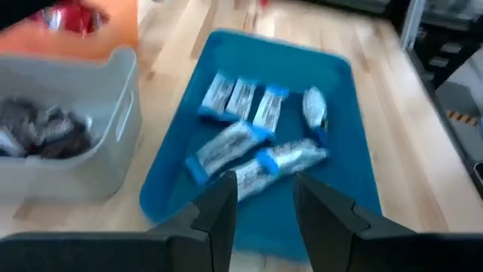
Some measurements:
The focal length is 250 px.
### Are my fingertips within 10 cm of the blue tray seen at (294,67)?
nope

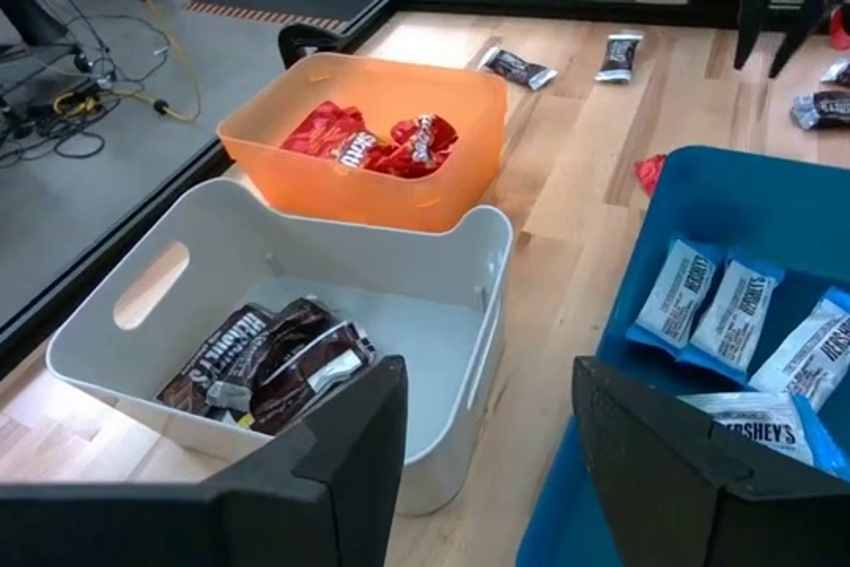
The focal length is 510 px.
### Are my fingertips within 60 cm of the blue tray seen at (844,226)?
yep

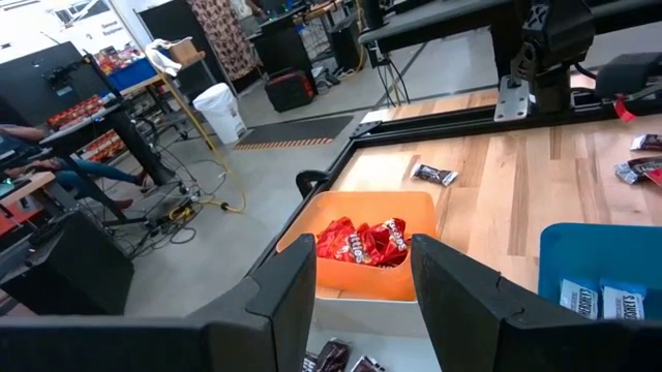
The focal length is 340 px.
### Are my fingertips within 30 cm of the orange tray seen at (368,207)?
nope

